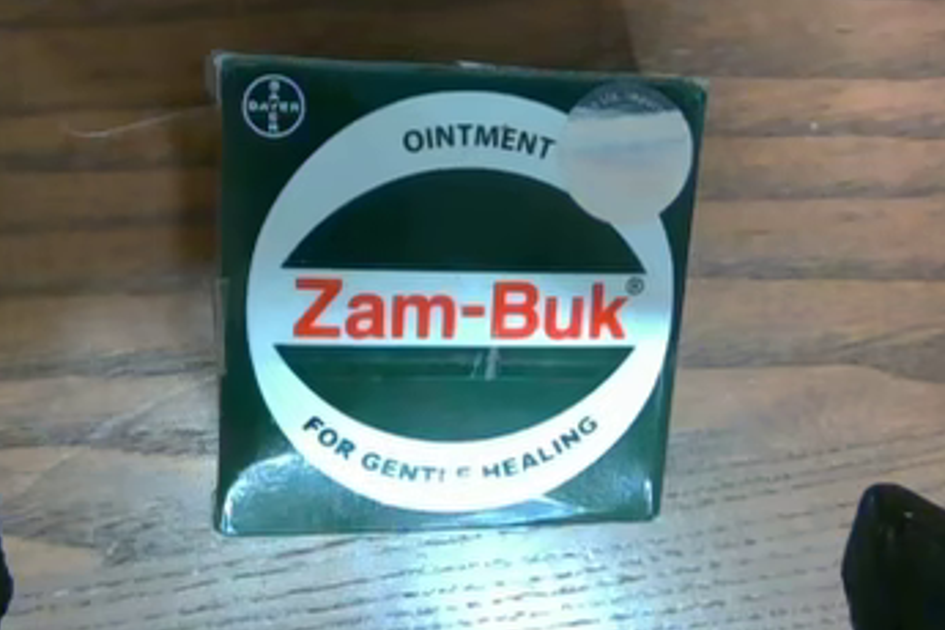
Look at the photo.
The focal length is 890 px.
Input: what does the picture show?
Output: a dark green zam-buk ointment box with a white ring design sits on a wood-grain surface, with dark gripper tips at the edges of the view.
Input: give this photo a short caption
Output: green ointment box on a wooden surface
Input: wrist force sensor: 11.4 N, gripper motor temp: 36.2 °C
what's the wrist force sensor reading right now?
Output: 11.4 N
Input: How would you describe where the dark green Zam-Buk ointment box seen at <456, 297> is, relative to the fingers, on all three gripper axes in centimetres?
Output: right: 0.7 cm; up: 1.4 cm; forward: 2.6 cm
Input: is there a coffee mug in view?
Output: no, there's no coffee mug in view.
